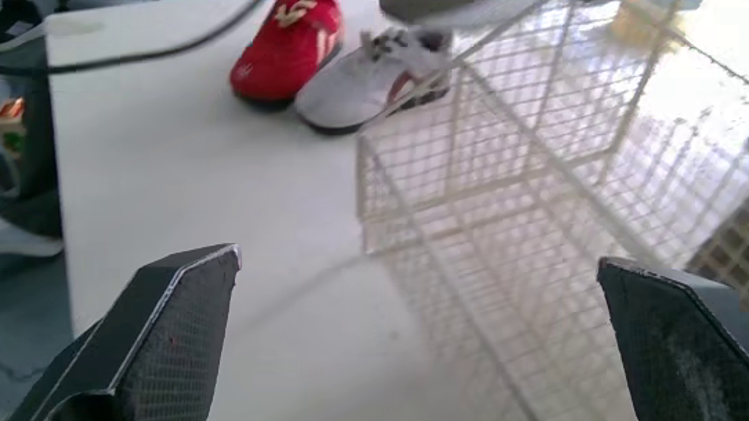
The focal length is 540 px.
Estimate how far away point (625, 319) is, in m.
0.092
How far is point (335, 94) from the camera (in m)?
0.470
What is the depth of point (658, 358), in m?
0.081
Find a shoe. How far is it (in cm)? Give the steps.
Position in the image: (353, 90)
Endpoints: (355, 50), (393, 101)
Size in pixels = √((393 - 355)² + (101 - 50)²) = 64 px
Real size ≈ 5.8 cm
Depth = focal length · real size / size in pixels = 540 · 5.8 / 64 = 48.9 cm
